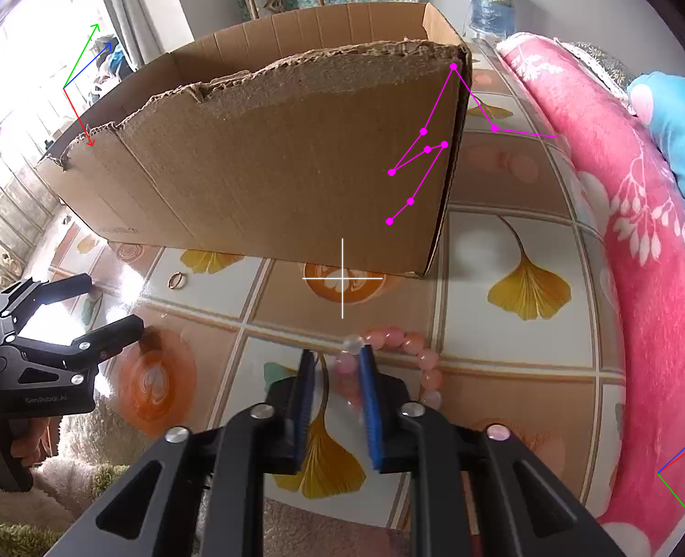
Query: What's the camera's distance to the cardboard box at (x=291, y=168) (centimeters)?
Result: About 9.7 cm.
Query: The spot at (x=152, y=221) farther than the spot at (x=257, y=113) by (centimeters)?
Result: About 7.6 cm.
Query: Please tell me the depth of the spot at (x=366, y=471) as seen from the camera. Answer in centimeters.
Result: About 10.2 cm.
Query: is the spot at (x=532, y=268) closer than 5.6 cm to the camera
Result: No.
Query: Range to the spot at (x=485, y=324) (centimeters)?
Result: About 12.7 cm.
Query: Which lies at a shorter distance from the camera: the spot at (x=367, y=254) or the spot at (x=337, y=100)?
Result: The spot at (x=337, y=100).
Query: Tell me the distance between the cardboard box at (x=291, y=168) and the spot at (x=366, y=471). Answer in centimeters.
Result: About 12.5 cm.
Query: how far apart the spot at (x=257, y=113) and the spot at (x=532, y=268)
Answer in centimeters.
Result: About 15.3 cm.
